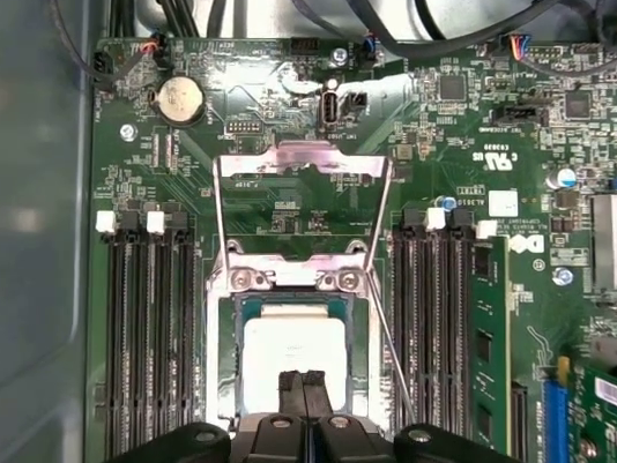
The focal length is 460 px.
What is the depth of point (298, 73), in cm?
20.8
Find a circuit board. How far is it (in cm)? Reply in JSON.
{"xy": [490, 293], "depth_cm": 18.2}
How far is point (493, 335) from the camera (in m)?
0.179
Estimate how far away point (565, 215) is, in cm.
20.6
